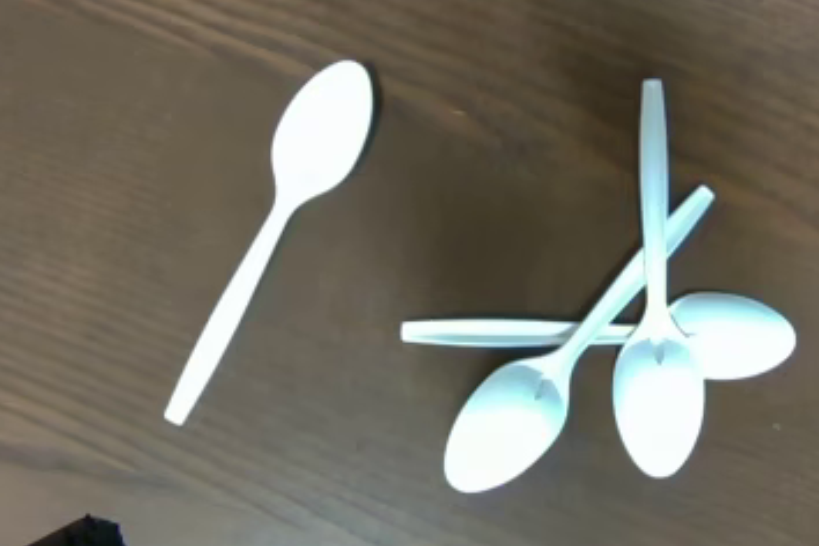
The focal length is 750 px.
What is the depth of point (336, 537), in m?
0.303
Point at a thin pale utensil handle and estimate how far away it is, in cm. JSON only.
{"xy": [690, 211], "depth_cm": 33.0}
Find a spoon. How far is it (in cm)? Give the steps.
Location: (320, 133)
Opposite edges: (192, 349), (362, 65)
Apparent size = √((362 - 192)² + (349 - 65)²) = 331 px
Physical size ≈ 14.1 cm
Depth = focal length × physical size / apparent size = 750 × 14.1 / 331 = 31.9 cm
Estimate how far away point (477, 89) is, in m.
0.341
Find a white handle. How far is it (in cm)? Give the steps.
Location: (232, 304)
Opposite edges: (173, 421), (282, 204)
Apparent size = √((282 - 173)² + (421 - 204)²) = 243 px
Physical size ≈ 10.1 cm
Depth = focal length × physical size / apparent size = 750 × 10.1 / 243 = 31.2 cm
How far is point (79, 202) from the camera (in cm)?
32.5
